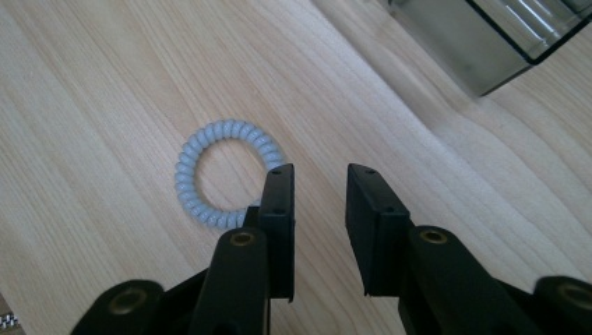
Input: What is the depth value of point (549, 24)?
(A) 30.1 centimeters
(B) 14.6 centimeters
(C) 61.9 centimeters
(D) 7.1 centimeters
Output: B
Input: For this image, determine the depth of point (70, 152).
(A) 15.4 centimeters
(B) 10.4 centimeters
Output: A
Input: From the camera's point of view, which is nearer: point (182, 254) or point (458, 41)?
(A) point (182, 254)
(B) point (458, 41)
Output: B
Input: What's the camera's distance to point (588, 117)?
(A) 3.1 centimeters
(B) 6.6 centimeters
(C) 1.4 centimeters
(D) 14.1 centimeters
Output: D
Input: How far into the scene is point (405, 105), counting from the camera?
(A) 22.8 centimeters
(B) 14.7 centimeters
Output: B
